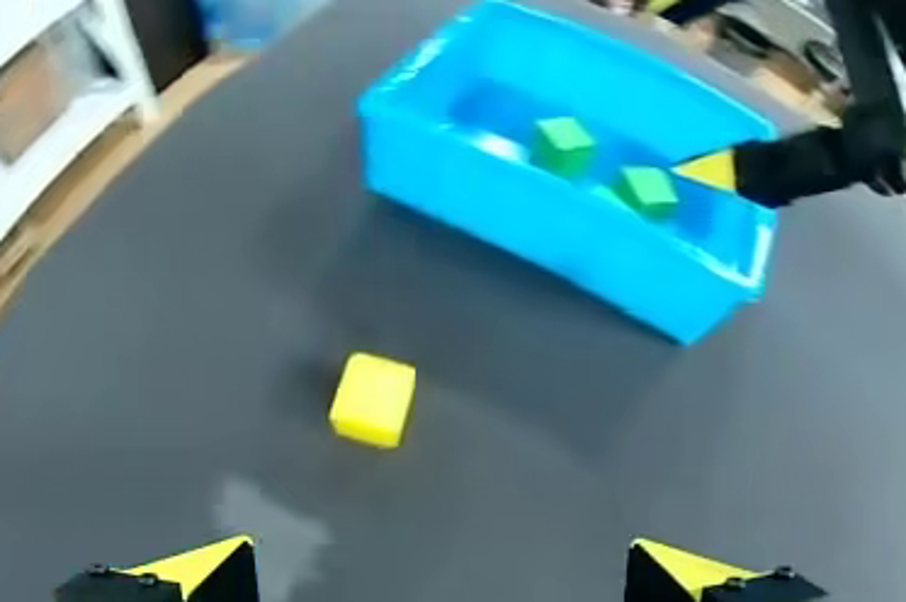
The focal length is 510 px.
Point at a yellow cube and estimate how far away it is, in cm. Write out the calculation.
Location: (370, 396)
Edges: (335, 391), (409, 409)
Size in pixels = sqrt((409 - 335)^2 + (409 - 391)^2) = 76 px
Real size ≈ 3.3 cm
Depth = focal length * real size / size in pixels = 510 * 3.3 / 76 = 22.1 cm
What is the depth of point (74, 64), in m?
1.066
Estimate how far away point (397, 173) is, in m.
0.277
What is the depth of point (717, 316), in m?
0.242
